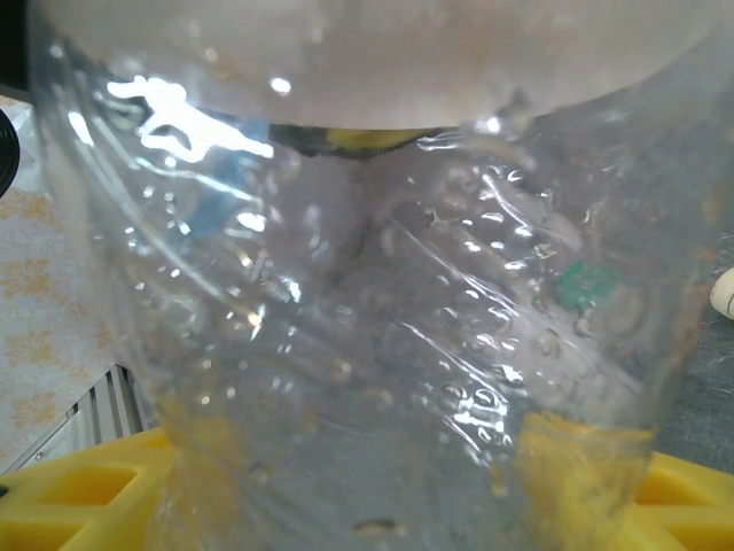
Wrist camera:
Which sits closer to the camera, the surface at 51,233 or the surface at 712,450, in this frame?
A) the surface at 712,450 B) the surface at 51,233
A
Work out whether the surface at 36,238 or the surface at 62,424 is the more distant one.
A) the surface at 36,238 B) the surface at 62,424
B
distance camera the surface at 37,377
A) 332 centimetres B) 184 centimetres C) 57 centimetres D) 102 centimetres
C
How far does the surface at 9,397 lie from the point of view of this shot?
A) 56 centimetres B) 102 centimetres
A
